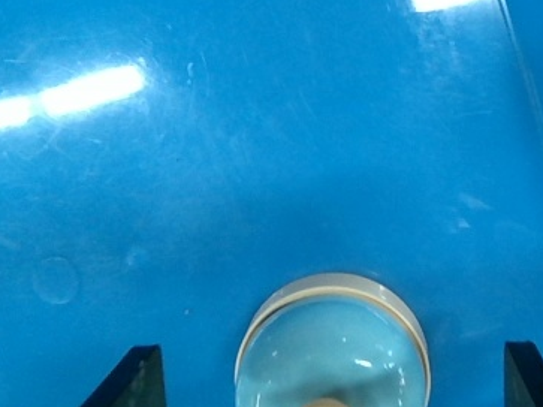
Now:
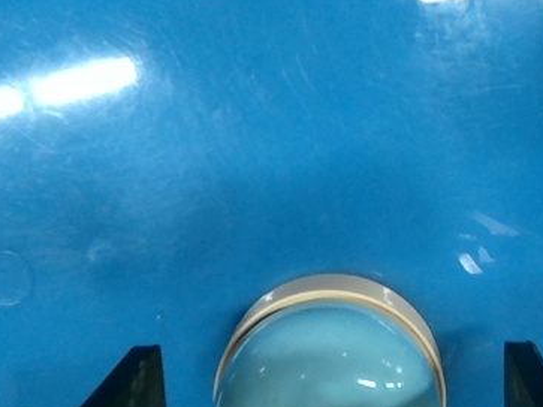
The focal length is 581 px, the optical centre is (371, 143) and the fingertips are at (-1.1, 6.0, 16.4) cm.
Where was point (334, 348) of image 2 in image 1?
[335, 335]
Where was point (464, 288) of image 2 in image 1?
[446, 280]
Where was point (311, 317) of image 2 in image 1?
[316, 310]
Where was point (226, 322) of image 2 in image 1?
[245, 314]
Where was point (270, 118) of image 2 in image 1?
[278, 142]
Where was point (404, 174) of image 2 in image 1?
[393, 184]
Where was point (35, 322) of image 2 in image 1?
[83, 317]
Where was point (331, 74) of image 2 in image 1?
[329, 103]
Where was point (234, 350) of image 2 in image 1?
[251, 338]
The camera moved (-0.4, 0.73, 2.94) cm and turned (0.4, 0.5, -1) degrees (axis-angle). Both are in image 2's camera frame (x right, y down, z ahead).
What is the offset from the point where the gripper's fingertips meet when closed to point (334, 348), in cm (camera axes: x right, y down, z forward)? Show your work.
Same point in image 1: (335, 335)
Lens distortion: small
Without the rotation = (335, 335) rotated by (-0.4, -0.5, 1) degrees = (326, 339)
Parallax in y = 339 - 348 = -9 px, too small to triangulate
Depth ≈ 14.0 cm
Right of the camera = (x - centre x) * depth / focal length = (334 - 371) * 14.0 / 581 = -0.9 cm
Down from the camera = (y - centre y) * depth / focal length = (348 - 143) * 14.0 / 581 = 4.9 cm
From the fingertips = (right, down, depth) - fingertips = (-0.9, 4.9, 14.0) - (-1.1, 6.0, 16.4) = (0.2, -1.1, -2.4) cm
Between the fingers? maybe
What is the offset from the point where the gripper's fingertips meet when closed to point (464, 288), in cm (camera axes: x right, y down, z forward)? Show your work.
Same point in image 1: (446, 280)
Lens distortion: small
Without the rotation = (446, 280) rotated by (-0.4, -0.5, 1) degrees = (439, 285)
Parallax in x = 439 - 464 = -25 px
Pixels from centre = 439 - 371 = 68 px
Depth = (focal length * move right - pixels from centre * move ahead) / parallax = (581 * (-0.4) - 68 * 2.94) / (-25) = (-232.4 - 199.92) / (-25) = -432.32 / (-25) = 17.3 cm
Right of the camera = (x - centre x) * depth / focal length = (464 - 371) * 17.3 / 581 = 2.8 cm
Down from the camera = (y - centre y) * depth / focal length = (288 - 143) * 17.3 / 581 = 4.3 cm
From the fingertips = (right, down, depth) - fingertips = (2.8, 4.3, 17.3) - (-1.1, 6.0, 16.4) = (3.9, -1.7, 0.9) cm
Between the fingers? maybe
